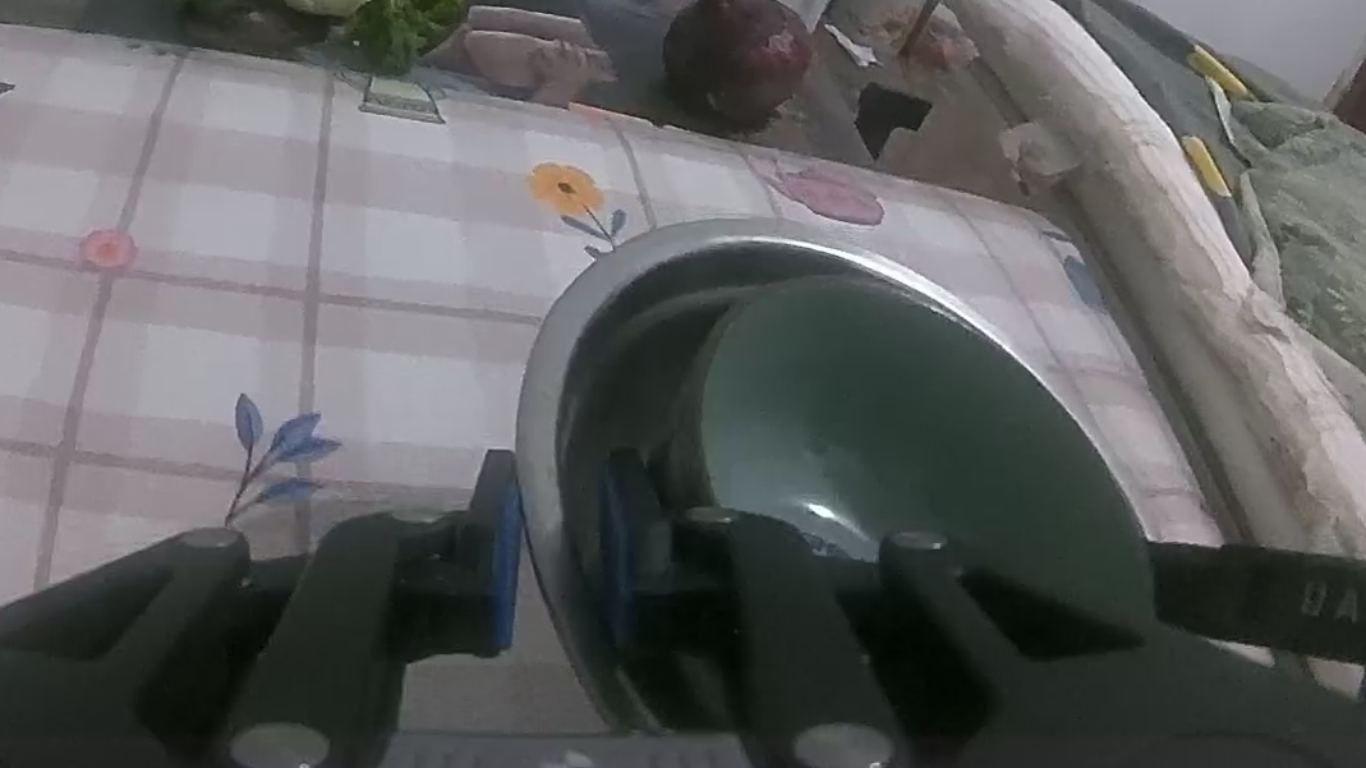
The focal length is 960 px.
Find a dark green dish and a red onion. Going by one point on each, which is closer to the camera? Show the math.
Dark green dish: pixel (842, 405), depth ≈ 20.0 cm
Red onion: pixel (735, 54), depth ≈ 58.8 cm
Compare the depths: 20.0 < 58.8
Closer to the camera: dark green dish
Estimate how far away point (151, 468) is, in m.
0.257
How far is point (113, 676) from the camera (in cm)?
6.4
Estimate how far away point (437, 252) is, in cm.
36.8
